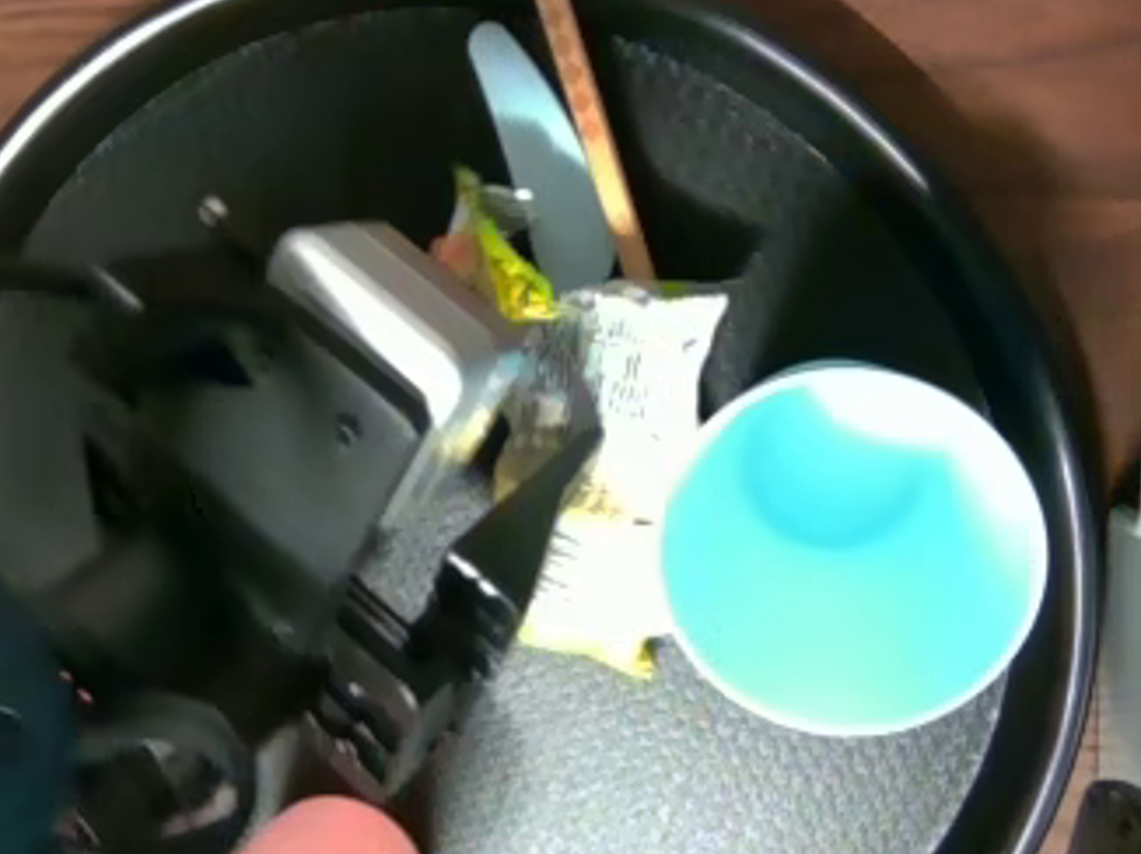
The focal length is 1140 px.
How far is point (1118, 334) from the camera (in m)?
0.28
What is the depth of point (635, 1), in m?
0.28
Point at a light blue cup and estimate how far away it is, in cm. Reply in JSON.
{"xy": [852, 526], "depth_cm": 29.7}
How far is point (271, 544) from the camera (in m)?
0.22
